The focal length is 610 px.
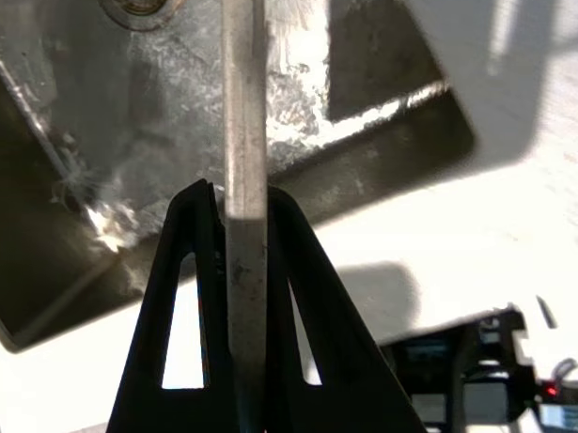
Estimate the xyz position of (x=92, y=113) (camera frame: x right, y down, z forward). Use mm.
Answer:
(-234, -125, 692)

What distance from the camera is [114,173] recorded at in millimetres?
707

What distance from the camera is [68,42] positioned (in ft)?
2.209

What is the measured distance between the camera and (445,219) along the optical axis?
43.2 centimetres

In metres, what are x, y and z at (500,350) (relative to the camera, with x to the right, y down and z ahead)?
(0.400, 0.260, 1.251)

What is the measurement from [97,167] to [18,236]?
0.126 metres

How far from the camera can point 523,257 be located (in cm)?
42.6

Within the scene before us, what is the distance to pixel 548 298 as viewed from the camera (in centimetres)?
43.0

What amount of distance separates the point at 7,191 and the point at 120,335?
10.28 inches

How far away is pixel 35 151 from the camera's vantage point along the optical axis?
0.719 m

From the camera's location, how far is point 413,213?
43.8 centimetres

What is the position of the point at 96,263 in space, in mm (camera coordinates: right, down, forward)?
(-247, 60, 744)

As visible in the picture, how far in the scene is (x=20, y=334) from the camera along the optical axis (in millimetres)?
616

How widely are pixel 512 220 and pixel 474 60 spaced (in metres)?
0.106

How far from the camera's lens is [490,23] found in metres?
0.388
